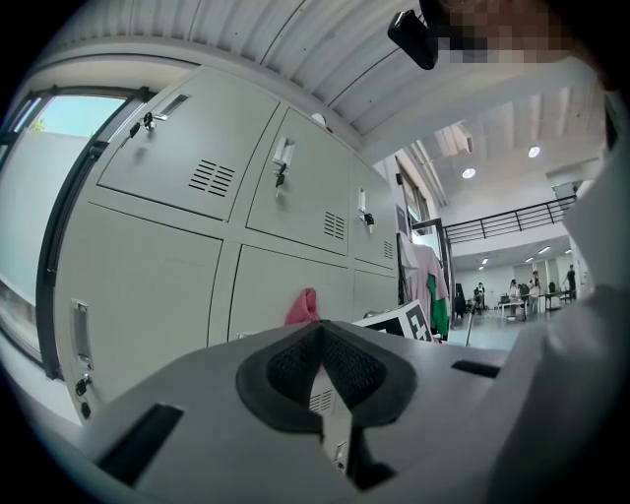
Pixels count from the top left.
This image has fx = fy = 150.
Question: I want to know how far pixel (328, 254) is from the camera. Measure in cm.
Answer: about 35 cm

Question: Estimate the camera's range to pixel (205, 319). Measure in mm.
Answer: about 183 mm

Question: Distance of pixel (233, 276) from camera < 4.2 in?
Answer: no

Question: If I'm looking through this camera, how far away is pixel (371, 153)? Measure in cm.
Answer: about 128 cm

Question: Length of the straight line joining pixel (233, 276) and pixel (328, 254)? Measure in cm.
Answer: about 21 cm

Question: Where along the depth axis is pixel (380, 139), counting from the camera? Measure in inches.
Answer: about 46 in

